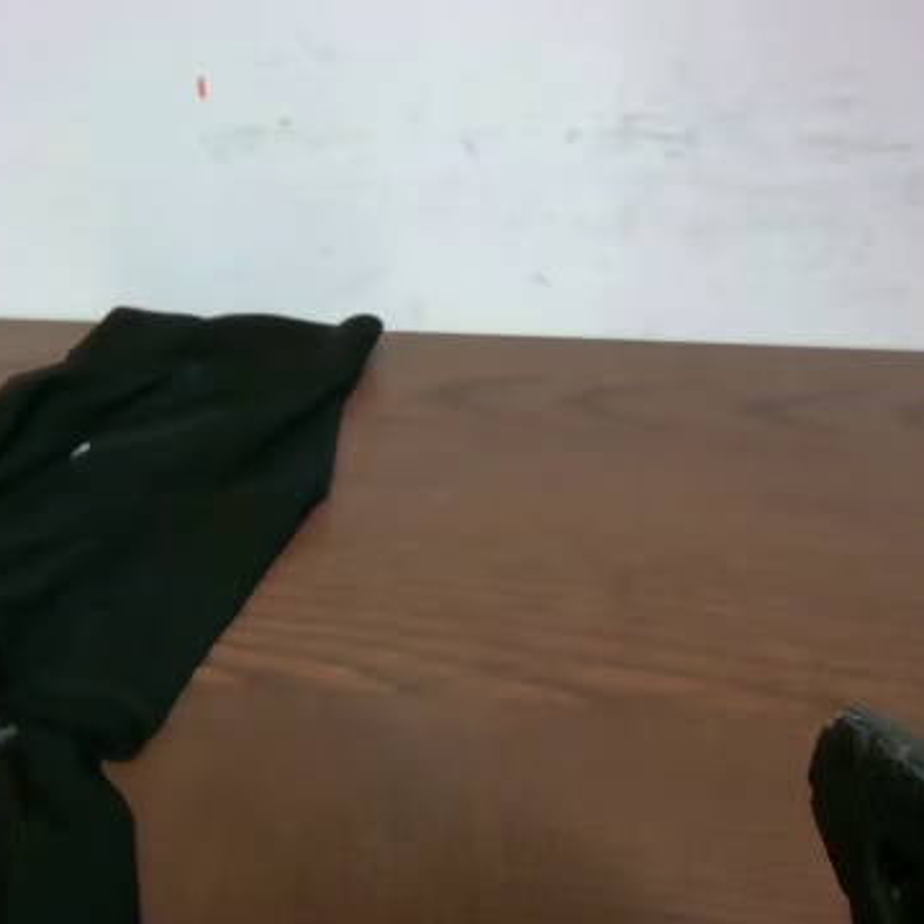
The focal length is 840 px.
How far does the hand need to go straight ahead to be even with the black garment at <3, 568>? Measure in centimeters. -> Looks like 23.2 cm.
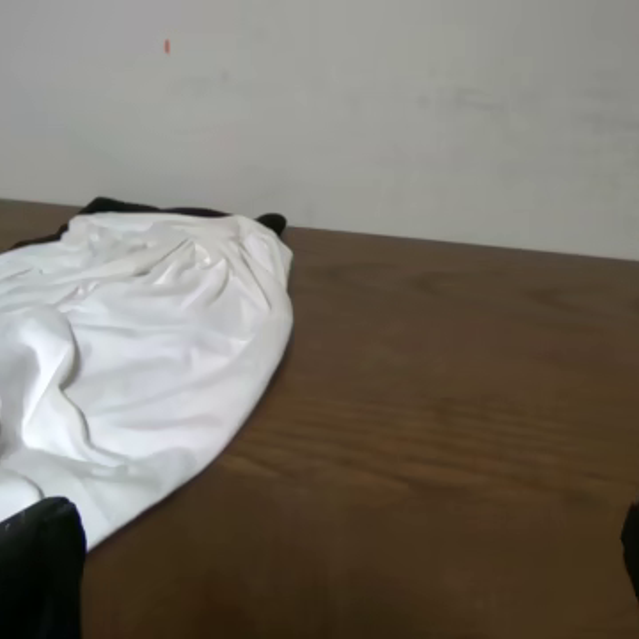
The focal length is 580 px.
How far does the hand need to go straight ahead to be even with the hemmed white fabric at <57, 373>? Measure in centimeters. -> Looks like 21.5 cm.
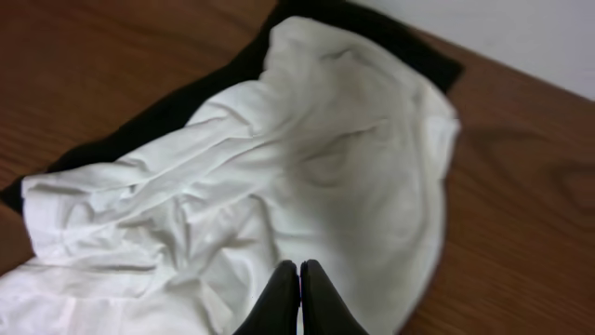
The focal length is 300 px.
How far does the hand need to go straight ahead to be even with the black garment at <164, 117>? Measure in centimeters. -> Looks like 21.2 cm.
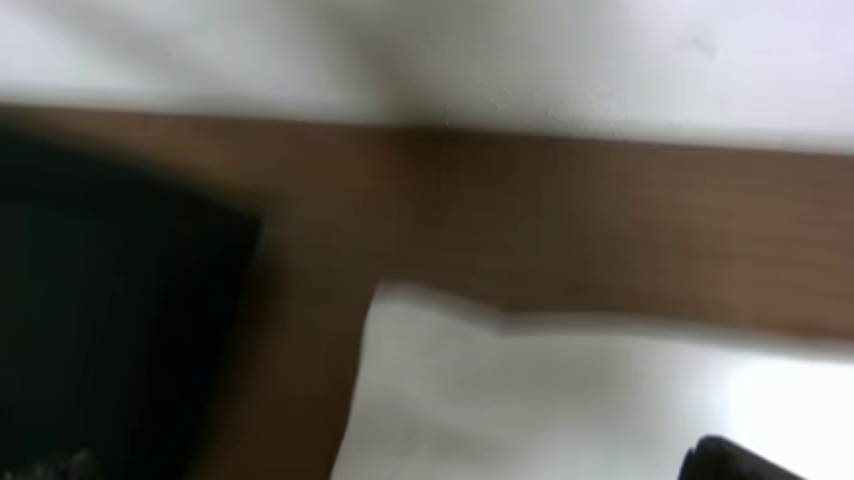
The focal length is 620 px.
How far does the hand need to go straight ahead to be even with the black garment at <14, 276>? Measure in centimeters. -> Looks like 8.1 cm.
